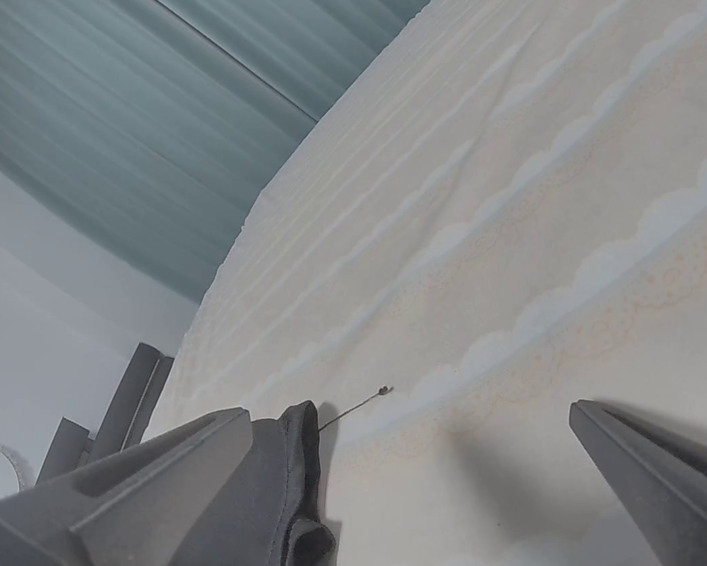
Input: Does the spot at (131,439) lie beyond 2 ft of the camera? Write 1 for yes and 0 for no.
Output: 1
Input: What's the camera's distance to the spot at (214,112)? Round it. Reply in plain English.
Output: The depth is 5 ft.
Input: between the spot at (123,171) and the spot at (335,319) which is further from camera
Reply in plain English.
Output: I think the spot at (123,171).
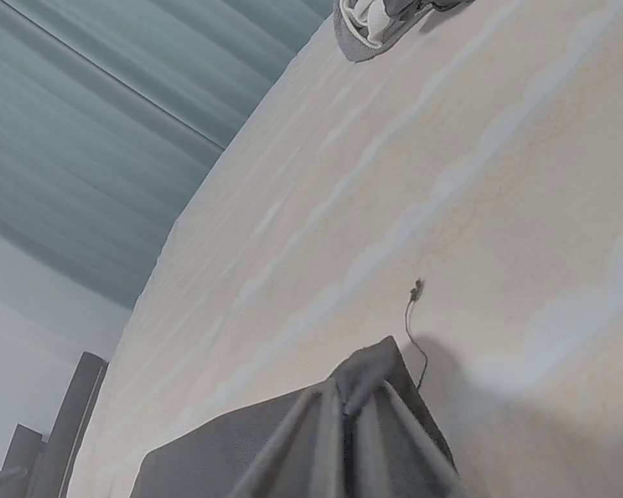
Input: Does the spot at (71,419) lie beyond 11 ft of the camera? Write 1 for yes and 0 for no.
Output: 0
Input: What's the camera's distance to the spot at (108,277)? Round it. Reply in plain English.
Output: The depth is 7 ft.
Input: between the spot at (407,208) and the spot at (552,248) which is further from camera
Reply in plain English.
Output: I think the spot at (407,208).
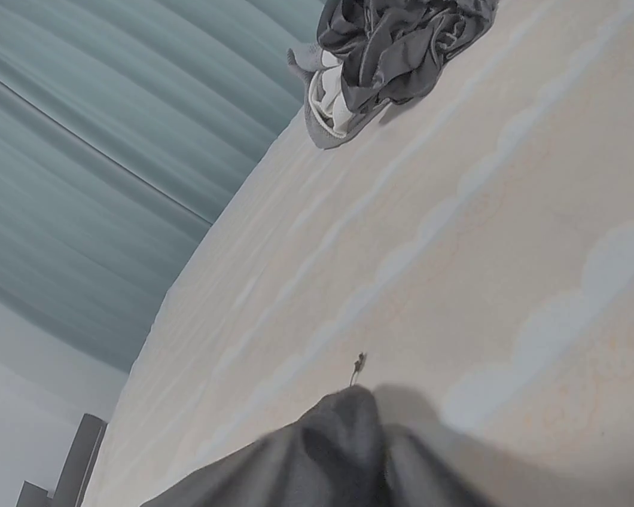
Input: Does the spot at (563,320) lie beyond 0.4 ft of the camera? Write 1 for yes and 0 for no.
Output: 0
Input: What's the camera's distance to the spot at (189,165)? Round it. Reply in plain English.
Output: The depth is 5 ft.
Input: between the spot at (247,366) and the spot at (222,39) which is further from camera
Reply in plain English.
Output: I think the spot at (222,39).
